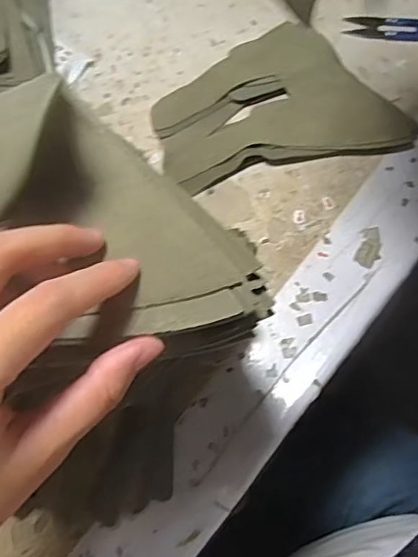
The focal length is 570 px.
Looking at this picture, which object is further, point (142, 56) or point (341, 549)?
point (142, 56)

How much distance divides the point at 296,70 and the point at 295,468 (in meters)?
0.367

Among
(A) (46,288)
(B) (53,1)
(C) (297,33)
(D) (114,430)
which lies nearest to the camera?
(A) (46,288)

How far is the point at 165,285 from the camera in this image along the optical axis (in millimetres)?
225

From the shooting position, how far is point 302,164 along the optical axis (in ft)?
1.437

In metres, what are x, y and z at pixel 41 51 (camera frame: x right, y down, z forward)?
(-0.138, -0.189, 0.475)

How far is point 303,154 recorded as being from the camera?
431 mm

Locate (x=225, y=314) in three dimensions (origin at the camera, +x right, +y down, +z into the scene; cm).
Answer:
(0.7, 1.4, 22.1)

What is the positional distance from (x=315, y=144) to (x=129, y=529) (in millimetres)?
298

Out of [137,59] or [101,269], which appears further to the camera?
[137,59]

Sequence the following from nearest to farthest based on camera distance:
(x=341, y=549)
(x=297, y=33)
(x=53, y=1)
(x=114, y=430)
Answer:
(x=114, y=430) → (x=341, y=549) → (x=297, y=33) → (x=53, y=1)

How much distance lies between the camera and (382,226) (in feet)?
1.347

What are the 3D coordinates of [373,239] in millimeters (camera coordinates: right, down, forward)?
(121, -29, 408)

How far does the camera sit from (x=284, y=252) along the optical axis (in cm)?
41.3

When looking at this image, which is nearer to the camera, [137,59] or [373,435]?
[137,59]

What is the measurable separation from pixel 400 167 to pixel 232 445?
24.2cm

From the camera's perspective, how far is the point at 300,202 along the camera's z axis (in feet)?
1.392

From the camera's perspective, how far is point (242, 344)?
391mm

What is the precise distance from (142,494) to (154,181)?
0.680ft

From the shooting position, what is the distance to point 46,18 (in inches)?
20.40

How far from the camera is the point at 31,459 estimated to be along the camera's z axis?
0.633 ft

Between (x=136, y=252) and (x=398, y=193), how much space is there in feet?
0.857

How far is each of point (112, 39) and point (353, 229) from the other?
0.280 meters
